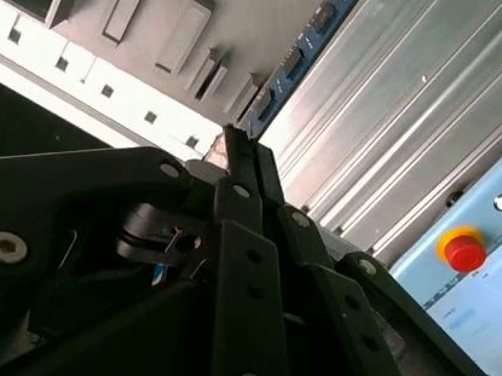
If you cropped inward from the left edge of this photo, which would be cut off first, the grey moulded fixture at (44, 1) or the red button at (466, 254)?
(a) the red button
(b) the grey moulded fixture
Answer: (b) the grey moulded fixture
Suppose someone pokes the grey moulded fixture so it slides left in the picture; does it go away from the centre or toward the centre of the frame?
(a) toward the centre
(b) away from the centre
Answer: (b) away from the centre
